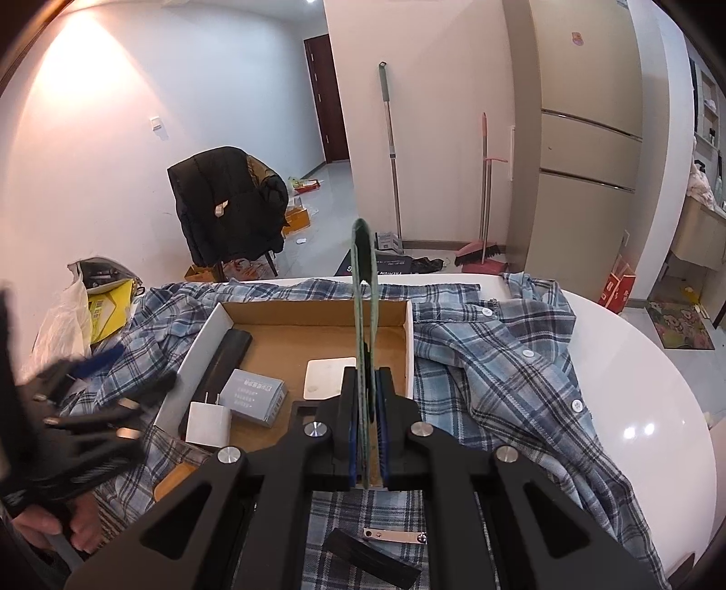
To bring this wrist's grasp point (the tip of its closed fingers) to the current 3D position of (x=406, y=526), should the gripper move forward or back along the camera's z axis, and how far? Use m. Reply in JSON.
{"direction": "forward", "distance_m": 0.033}

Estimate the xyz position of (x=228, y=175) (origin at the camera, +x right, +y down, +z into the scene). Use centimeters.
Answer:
(-68.3, -65.5, 120.3)

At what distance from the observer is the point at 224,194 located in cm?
124.6

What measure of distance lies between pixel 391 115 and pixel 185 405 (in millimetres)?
1558

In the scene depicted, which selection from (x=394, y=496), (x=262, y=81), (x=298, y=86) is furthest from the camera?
(x=298, y=86)

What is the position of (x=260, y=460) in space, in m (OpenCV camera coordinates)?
(-0.027, 0.042, 0.063)

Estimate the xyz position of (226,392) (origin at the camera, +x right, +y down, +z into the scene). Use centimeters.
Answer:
(-14.0, 9.2, 25.3)

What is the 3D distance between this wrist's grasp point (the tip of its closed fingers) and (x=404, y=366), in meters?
0.154

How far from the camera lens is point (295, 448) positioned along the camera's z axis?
0.065 meters

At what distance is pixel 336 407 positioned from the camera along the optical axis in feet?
0.292

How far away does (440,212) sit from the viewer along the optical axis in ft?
5.135

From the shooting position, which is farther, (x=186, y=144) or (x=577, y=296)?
(x=186, y=144)

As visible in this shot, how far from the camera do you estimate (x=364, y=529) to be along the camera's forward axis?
0.534ft

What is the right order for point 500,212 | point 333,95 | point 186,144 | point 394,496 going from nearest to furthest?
point 394,496 < point 500,212 < point 186,144 < point 333,95

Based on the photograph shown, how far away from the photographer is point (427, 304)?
32.2cm

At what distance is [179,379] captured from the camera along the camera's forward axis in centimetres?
24.9

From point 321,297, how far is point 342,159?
4275 millimetres

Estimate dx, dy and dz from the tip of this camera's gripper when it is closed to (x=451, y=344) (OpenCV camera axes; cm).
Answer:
(8.4, 0.2, 12.5)

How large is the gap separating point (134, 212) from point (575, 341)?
2.094m

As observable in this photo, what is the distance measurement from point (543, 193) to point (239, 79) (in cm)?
281.1

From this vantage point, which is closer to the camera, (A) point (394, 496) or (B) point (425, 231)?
(A) point (394, 496)

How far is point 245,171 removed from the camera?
1.231 m

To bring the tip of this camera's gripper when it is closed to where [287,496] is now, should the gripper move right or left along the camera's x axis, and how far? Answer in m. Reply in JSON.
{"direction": "left", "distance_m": 0.017}

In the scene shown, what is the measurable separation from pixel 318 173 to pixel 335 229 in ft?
6.376

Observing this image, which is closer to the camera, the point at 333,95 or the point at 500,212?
the point at 500,212

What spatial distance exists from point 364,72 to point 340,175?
92.02 inches

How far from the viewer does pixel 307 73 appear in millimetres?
3071
